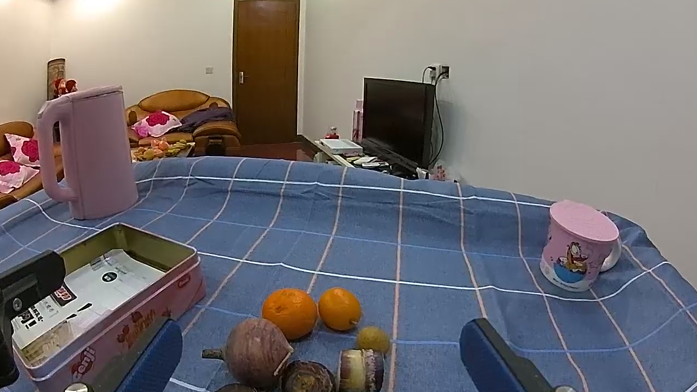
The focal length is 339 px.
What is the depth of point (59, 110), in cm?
37.8
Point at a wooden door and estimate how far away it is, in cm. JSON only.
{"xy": [267, 70], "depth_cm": 411.2}
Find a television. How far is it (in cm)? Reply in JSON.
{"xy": [399, 120], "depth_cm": 180.9}
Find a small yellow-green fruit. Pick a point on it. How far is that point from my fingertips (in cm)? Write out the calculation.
Where the fingertips would meet: at (322, 315), depth ≈ 12.9 cm
Small yellow-green fruit: at (372, 339), depth ≈ 24.8 cm
Forward = object depth - fingertip depth = 24.8 - 12.9 = 11.9 cm
Right of the fingertips ≈ 4.0 cm
Down from the fingertips ≈ 5.4 cm
Total distance = √(forward² + right² + down²) = √(11.9² + 4.0² + 5.4²) = 13.7 cm
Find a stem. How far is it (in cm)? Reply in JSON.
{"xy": [213, 354], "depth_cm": 22.1}
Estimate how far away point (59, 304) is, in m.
0.273
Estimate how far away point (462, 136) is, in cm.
152.0
